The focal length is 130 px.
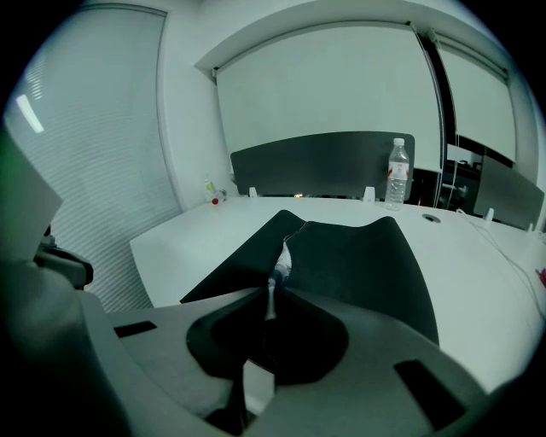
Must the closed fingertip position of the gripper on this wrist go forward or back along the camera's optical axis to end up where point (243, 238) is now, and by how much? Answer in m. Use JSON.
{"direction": "forward", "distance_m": 0.209}

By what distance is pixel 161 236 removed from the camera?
39.8 cm

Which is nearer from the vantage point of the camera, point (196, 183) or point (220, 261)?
point (220, 261)

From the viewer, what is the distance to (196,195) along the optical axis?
719 mm

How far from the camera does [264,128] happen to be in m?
0.644

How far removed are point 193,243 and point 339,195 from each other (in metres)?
0.544

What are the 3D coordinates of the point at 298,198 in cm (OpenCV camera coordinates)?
(11.1, -10.3, 55.9)

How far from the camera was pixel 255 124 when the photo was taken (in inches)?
25.69

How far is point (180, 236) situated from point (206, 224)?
0.337 ft

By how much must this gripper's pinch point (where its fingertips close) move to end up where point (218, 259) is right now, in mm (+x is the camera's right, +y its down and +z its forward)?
(-106, 27, 145)

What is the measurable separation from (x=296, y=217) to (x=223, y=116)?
0.907 meters

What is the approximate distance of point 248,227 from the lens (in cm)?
36.9

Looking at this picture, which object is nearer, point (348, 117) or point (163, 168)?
point (348, 117)

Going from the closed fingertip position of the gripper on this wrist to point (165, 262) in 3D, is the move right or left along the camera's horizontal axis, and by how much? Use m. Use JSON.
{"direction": "left", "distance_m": 0.263}

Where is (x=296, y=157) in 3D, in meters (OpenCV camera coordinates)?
(0.094, -0.257, 0.479)

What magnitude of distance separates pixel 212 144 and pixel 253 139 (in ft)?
0.977

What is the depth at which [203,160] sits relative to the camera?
28.33 inches

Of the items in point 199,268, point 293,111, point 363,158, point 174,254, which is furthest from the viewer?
point 293,111

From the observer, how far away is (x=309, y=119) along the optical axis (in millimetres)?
524

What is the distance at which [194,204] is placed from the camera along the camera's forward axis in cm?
71.2

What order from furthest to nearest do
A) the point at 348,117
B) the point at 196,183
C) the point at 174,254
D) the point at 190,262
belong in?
the point at 196,183, the point at 348,117, the point at 174,254, the point at 190,262

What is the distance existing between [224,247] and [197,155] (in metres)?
0.708

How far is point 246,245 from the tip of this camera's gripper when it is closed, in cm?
13.5

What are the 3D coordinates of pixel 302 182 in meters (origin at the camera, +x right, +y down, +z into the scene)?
(0.123, -0.165, 0.519)

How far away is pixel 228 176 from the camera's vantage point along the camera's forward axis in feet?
3.000

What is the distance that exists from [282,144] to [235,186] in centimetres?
62.7

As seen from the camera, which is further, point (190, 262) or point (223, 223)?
point (223, 223)
